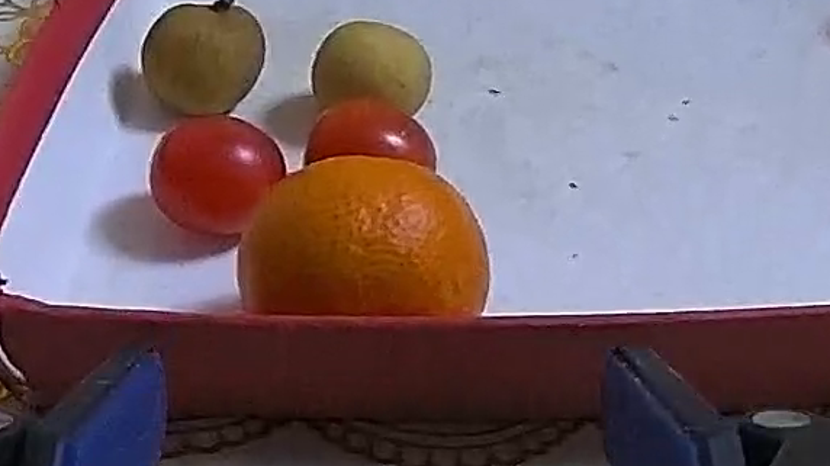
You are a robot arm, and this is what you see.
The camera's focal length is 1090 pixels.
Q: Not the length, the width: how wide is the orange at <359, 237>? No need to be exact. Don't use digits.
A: Twenty-seven millimetres.
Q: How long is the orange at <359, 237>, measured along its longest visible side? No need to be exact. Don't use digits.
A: Forty millimetres.
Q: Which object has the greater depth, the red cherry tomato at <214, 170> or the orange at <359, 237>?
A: The red cherry tomato.
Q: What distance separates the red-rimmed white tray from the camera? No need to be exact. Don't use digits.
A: Two hundred seventy-two millimetres.
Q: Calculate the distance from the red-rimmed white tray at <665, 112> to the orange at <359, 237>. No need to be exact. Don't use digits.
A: One hundred twenty-seven millimetres.
